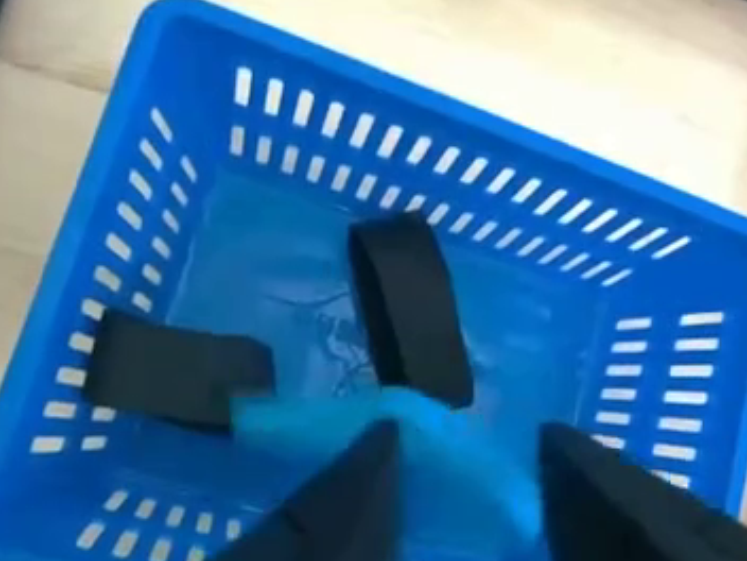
What would it take, sideways and vertically, for the arm to point at the blue basket at pixel 181,253 (cm)? Answer in JSON. Count left and up as positive.

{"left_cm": 7.1, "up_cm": 1.3}

Given the gripper's current pointing direction, how far ahead of the fingertips is the blue basket at pixel 181,253 (cm)? Answer in JSON.

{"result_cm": 8.0}

